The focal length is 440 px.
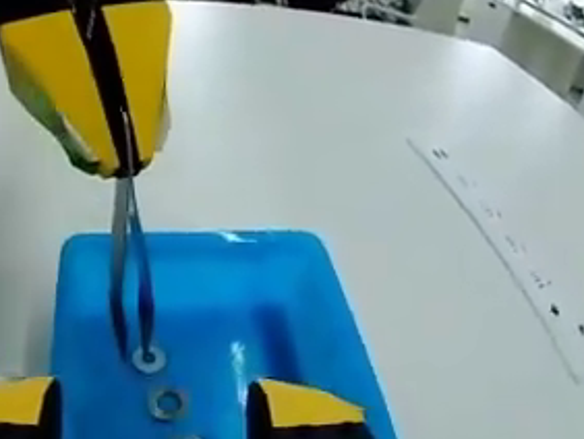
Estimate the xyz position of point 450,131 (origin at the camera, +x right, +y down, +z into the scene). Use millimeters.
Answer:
(193, -97, 489)

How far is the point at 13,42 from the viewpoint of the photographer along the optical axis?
88mm

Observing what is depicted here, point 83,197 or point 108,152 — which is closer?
point 108,152

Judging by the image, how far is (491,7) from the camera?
2674 millimetres

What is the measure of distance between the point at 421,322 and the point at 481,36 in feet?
10.553

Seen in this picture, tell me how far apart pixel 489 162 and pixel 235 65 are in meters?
0.317

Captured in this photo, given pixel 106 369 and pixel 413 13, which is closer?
pixel 106 369

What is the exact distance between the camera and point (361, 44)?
0.677m

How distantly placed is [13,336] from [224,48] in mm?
451

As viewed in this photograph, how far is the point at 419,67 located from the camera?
660 millimetres

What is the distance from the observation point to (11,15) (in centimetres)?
8.9

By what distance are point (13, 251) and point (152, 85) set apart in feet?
0.575

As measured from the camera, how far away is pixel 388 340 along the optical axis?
24.8 cm

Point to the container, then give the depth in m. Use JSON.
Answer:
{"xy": [322, 305], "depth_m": 0.203}

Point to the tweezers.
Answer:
(119, 270)

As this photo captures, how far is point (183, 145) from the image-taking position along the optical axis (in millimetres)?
341

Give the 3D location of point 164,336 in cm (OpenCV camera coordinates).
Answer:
(-6.1, 5.9, 20.7)

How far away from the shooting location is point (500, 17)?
2.602 metres
